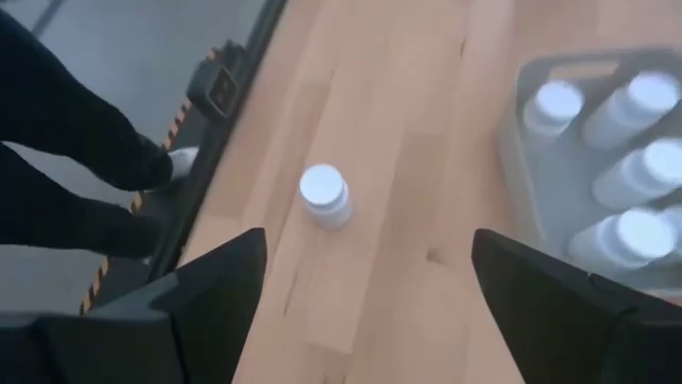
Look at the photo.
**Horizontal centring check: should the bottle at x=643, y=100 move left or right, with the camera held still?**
left

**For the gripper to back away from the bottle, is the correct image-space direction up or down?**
down

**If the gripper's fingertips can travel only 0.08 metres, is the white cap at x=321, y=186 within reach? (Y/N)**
N

